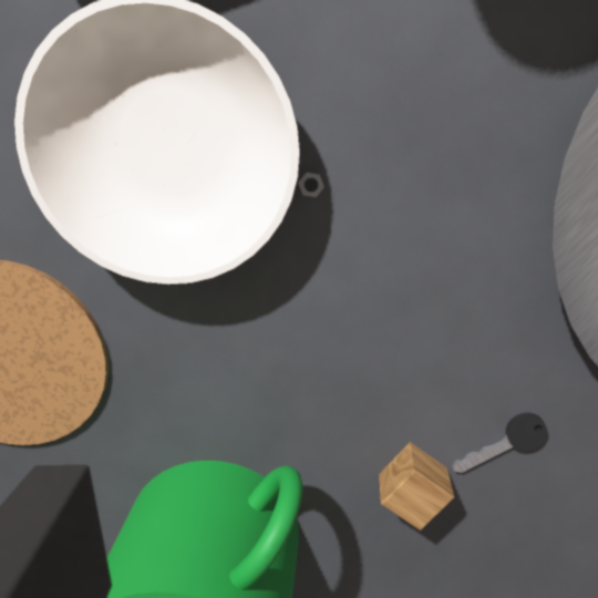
I need the distance between the fingertips and the key. Answer in centimetres. 23.1 centimetres
vertical offset of the nut from the tool axis in the gripper's own frame in centimetres? up 1.0 centimetres
How far does the mug sit from the gripper fingertips in centimetres? 20.2 centimetres
The coaster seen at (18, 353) closer than 16 centimetres to the fingertips? Answer yes or no. no
